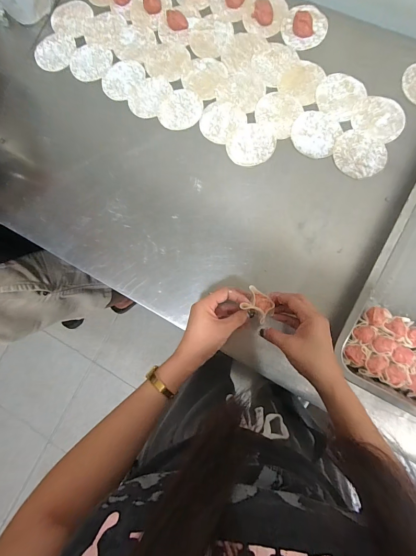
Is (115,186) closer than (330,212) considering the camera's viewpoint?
No

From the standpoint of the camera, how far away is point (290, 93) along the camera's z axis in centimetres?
50.9

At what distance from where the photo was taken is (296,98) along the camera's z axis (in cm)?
50.6

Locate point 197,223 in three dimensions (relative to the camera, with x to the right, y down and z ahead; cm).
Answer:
(-1.7, -9.2, 51.0)

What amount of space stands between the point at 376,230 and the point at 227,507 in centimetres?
44.3

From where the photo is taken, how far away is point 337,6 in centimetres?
52.4

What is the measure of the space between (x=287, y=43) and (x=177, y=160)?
0.280 meters

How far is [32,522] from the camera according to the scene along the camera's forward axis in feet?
0.871

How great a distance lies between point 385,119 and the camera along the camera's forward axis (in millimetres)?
482

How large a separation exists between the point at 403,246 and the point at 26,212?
2.115ft

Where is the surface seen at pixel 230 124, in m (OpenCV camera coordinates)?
(0.039, -0.264, 0.516)

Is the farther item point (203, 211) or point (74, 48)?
point (74, 48)

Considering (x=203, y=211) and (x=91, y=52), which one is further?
(x=91, y=52)

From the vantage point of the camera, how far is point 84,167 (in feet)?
1.805

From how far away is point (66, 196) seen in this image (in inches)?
21.68

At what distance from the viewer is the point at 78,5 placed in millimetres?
570

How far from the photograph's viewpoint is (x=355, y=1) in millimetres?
509

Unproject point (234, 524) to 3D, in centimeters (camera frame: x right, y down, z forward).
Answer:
(1.5, 14.0, 17.0)

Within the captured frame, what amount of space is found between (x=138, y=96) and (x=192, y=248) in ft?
0.978

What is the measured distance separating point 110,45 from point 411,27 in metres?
0.533

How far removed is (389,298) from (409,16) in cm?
47.5
